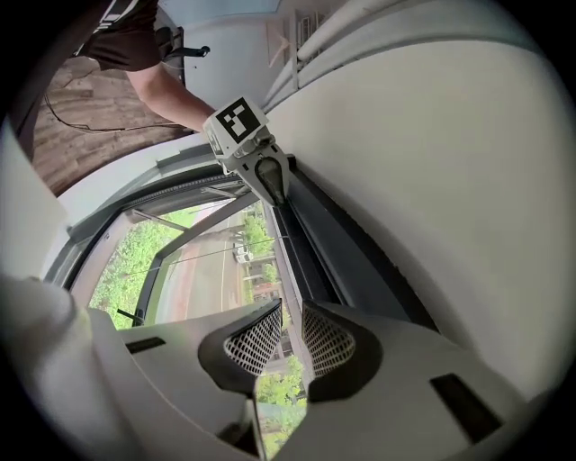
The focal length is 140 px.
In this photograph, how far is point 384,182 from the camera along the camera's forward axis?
14.1 centimetres

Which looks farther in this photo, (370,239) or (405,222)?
(370,239)

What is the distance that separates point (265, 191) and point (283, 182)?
3.7 cm

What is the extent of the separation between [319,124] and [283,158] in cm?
11.7

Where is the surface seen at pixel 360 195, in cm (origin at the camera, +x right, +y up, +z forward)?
(10.8, 5.8, 19.2)

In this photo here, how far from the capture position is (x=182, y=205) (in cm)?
48.4

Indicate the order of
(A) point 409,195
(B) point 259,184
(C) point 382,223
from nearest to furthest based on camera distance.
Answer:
1. (A) point 409,195
2. (C) point 382,223
3. (B) point 259,184

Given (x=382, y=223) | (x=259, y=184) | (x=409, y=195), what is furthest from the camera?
(x=259, y=184)

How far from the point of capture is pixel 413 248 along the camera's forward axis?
0.12 metres

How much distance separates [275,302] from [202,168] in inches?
21.71

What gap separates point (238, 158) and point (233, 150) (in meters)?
0.04

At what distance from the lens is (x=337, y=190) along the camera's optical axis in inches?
9.85

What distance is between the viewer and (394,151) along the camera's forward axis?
113 millimetres

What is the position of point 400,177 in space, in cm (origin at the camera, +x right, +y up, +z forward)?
(11.9, 6.0, 11.6)

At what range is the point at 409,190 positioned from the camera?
0.11 m

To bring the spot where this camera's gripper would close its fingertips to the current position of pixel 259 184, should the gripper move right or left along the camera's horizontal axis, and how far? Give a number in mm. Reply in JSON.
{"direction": "left", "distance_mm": 47}

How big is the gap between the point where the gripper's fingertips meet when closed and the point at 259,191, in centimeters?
18.6

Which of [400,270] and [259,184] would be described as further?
[259,184]

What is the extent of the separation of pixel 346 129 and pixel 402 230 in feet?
0.56

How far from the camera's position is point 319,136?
10.02 inches

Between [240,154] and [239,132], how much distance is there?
1.56 inches

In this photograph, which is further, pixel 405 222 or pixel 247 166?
pixel 247 166

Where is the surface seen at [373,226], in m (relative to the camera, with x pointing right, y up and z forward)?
(0.121, 0.011, 0.178)

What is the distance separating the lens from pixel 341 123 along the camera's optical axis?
177mm

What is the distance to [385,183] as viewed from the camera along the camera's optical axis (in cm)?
14.0

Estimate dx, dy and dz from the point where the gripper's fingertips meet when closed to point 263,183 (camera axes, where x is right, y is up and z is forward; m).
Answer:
(-0.041, 0.143, 0.125)
